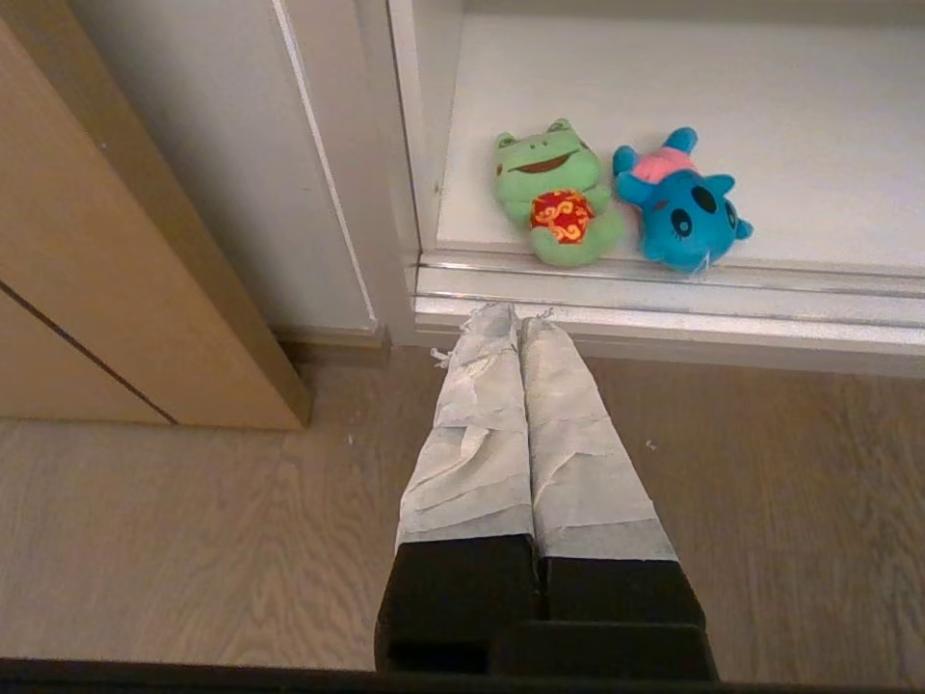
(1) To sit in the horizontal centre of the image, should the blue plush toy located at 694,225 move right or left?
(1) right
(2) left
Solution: (2) left
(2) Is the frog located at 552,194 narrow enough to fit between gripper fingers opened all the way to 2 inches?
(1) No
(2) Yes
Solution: (1) No
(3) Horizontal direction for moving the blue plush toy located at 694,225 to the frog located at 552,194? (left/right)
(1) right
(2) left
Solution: (2) left
